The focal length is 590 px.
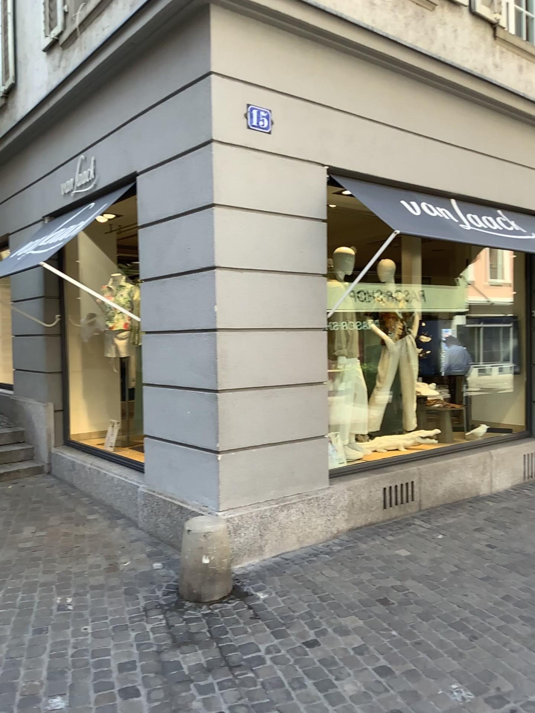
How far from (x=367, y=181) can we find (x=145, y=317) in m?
2.03

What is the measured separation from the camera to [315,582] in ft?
12.1

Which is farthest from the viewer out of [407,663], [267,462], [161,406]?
[161,406]

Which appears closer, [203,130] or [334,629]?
[334,629]

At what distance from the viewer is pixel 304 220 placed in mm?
4320

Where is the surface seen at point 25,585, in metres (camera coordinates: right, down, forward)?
(-1.51, 1.43, 3.68)

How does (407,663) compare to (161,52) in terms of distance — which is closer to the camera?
(407,663)

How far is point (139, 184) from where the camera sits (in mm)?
4605

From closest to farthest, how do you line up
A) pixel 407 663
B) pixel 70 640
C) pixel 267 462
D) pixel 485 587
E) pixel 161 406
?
pixel 407 663, pixel 70 640, pixel 485 587, pixel 267 462, pixel 161 406

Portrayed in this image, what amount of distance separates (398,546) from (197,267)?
8.01 feet

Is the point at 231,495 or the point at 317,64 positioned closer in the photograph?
the point at 231,495

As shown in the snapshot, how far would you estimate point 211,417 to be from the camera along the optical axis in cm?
394

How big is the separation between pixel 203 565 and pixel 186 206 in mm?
2328

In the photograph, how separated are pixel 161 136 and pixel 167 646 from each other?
3325mm

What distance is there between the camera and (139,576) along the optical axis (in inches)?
149

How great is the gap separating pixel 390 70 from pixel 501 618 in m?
4.04

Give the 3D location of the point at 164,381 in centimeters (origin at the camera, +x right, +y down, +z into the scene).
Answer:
(-77, 20, 438)

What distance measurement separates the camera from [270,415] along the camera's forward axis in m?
4.16

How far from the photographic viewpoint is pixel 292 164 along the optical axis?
14.0ft

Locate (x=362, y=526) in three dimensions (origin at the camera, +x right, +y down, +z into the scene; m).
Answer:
(0.74, 1.36, 4.69)

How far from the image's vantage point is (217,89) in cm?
388

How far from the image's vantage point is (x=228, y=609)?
3.36m

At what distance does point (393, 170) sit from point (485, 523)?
2.94 metres
